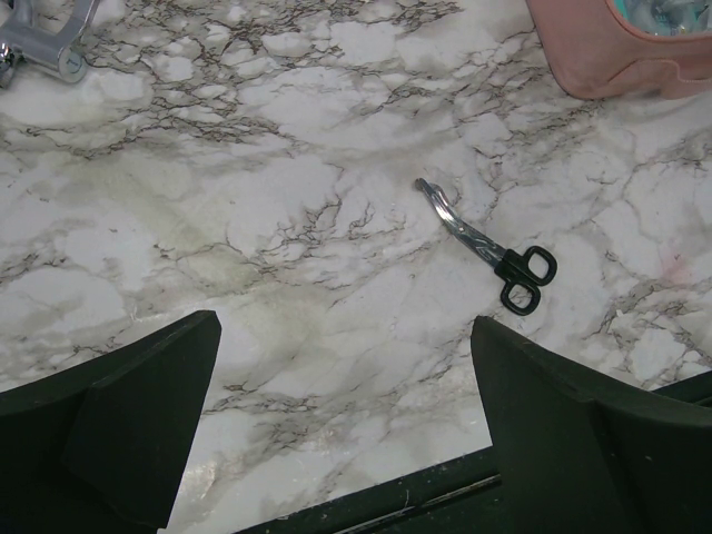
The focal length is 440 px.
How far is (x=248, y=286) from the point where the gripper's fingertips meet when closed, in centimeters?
20.5

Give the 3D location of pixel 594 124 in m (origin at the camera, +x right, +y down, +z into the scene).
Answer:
(0.220, -0.139, 0.404)

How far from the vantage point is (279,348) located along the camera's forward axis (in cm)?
33.6

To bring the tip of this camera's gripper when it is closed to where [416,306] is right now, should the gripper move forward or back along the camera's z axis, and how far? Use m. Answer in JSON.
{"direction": "forward", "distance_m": 0.208}

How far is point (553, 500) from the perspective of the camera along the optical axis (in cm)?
8.6

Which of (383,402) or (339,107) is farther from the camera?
(339,107)

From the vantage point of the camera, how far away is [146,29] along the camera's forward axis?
0.349 m

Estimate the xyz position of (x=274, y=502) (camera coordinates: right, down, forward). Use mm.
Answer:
(-63, 171, 323)

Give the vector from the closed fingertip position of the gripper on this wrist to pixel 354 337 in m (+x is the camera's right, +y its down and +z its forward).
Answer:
(0.003, 0.033, 0.197)

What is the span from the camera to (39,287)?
315mm

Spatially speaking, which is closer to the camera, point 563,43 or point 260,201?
point 260,201

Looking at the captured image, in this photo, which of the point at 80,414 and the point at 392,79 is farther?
the point at 392,79

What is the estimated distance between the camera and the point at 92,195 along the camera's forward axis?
32.8 centimetres

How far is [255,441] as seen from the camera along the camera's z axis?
32.6 cm

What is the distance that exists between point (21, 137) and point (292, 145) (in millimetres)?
202

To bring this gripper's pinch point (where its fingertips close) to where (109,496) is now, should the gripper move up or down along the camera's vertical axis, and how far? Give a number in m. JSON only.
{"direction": "down", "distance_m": 0.026}

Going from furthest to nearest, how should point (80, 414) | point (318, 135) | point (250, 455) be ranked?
point (318, 135)
point (250, 455)
point (80, 414)

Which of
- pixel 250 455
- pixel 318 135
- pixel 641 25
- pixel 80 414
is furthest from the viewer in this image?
pixel 641 25

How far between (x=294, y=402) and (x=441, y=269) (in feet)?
0.520

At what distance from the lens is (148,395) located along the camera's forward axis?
0.101 m

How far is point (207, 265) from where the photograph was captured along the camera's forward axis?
13.19 inches

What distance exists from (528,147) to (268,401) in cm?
31.1

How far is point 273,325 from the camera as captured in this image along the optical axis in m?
0.338

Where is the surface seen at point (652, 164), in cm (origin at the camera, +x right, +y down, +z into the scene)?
(27.8, -10.3, 40.9)

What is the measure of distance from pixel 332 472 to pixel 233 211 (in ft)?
0.707

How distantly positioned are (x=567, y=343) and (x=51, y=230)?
0.423 m

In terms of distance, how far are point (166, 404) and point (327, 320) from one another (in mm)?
236
